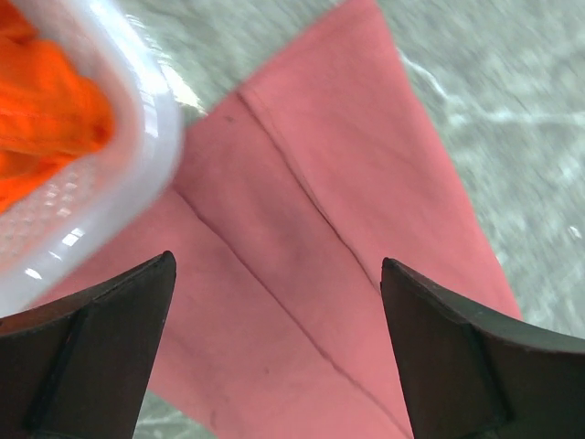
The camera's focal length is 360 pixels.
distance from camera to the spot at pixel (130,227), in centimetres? ~22.4 centimeters
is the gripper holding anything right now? No, the jaws are open with nothing gripped between them.
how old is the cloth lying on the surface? can't tell from a photo
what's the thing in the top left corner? white plastic basket or bin with orange fabric inside
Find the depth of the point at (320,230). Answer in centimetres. ~26.6 centimeters
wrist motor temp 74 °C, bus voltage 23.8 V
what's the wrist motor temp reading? 74 °C
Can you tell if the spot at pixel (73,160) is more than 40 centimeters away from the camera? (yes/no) no
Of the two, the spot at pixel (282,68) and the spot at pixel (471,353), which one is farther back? the spot at pixel (282,68)
